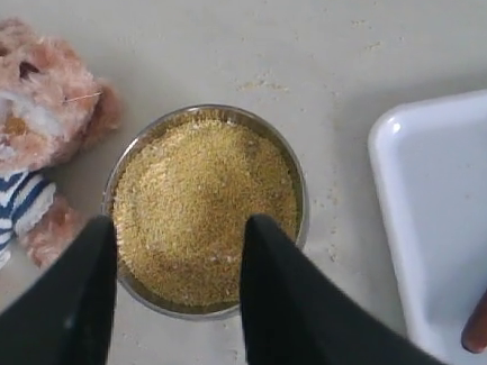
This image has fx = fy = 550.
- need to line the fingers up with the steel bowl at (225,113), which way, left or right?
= right
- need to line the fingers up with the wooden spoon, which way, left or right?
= right
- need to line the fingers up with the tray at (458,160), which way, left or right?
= right
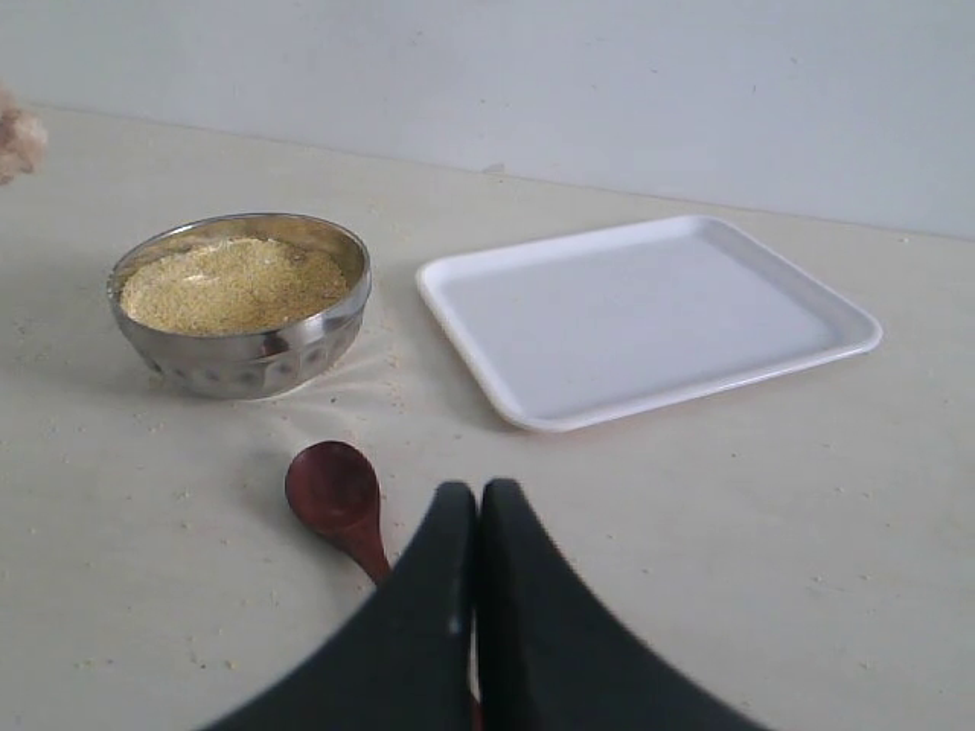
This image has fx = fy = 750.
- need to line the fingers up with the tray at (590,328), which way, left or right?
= right
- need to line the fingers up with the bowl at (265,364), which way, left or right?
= left
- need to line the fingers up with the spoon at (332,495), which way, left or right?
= left
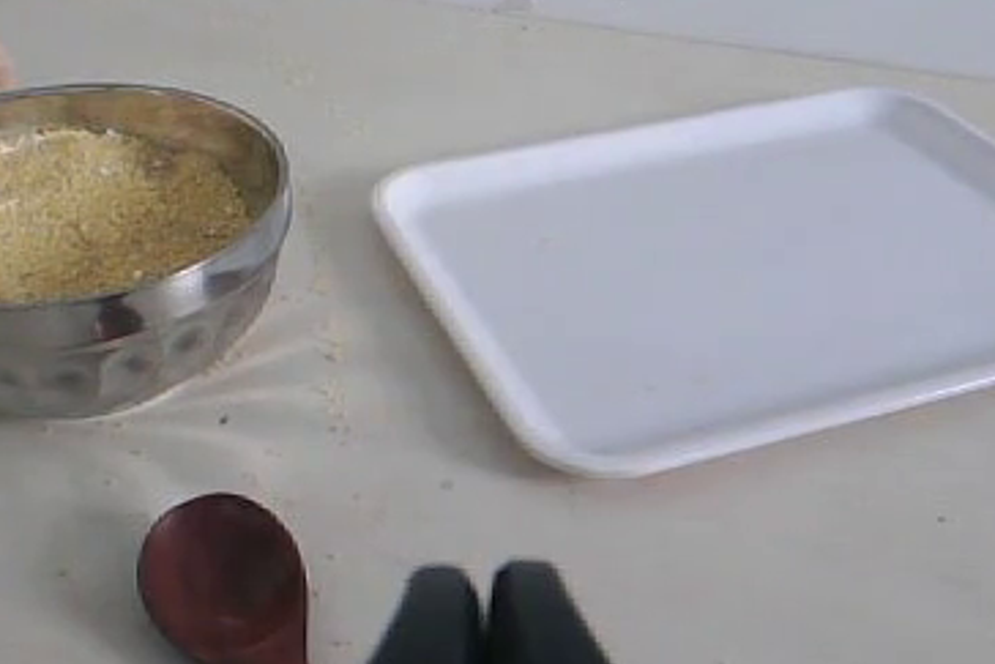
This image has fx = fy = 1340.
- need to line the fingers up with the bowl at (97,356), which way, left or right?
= left
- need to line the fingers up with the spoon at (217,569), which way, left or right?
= left
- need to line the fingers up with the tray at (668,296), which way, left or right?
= right
